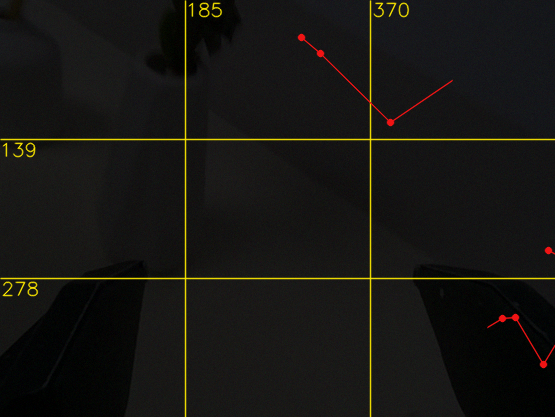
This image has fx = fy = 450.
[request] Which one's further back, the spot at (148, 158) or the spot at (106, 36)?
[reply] the spot at (106, 36)
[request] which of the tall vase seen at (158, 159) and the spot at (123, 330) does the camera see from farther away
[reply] the tall vase seen at (158, 159)
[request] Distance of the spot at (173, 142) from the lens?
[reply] approximately 264 mm
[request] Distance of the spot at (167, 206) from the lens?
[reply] approximately 290 mm
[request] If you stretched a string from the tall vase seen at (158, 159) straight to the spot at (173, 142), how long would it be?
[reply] approximately 15 mm
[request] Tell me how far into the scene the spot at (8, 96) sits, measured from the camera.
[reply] approximately 337 mm
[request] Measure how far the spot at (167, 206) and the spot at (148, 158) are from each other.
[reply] approximately 36 mm
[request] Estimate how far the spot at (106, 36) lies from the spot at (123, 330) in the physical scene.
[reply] approximately 539 mm
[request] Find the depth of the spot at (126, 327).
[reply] approximately 87 mm
